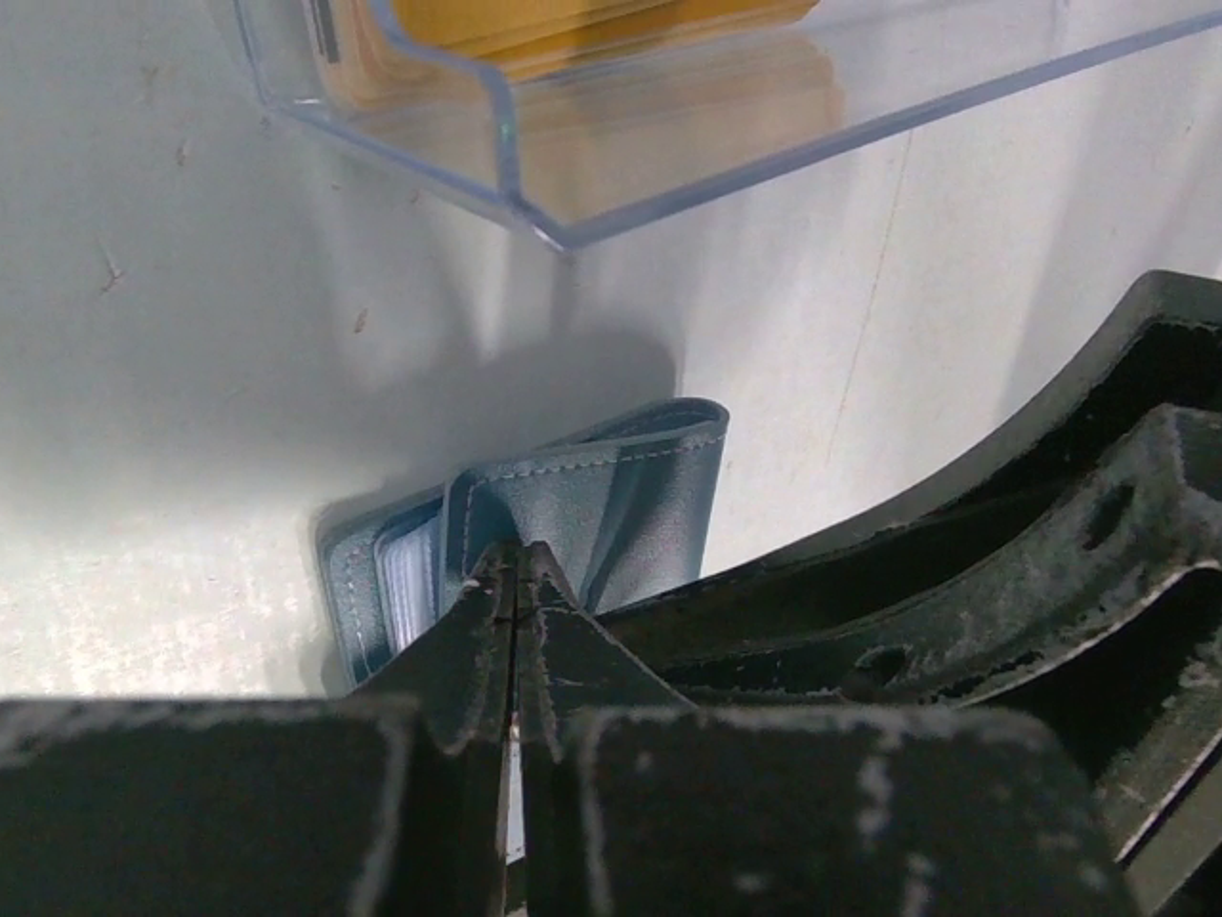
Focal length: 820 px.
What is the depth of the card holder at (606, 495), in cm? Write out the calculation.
Real size ~ 8.5 cm
Opposite edges: (330, 610), (716, 477)
Apparent size = sqrt((716 - 330)**2 + (610 - 477)**2) = 408 px
Distance from the camera = focal length * real size / apparent size = 820 * 8.5 / 408 = 17.1 cm
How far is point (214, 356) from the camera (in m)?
0.117
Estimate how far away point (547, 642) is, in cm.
9.6
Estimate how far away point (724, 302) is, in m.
0.173
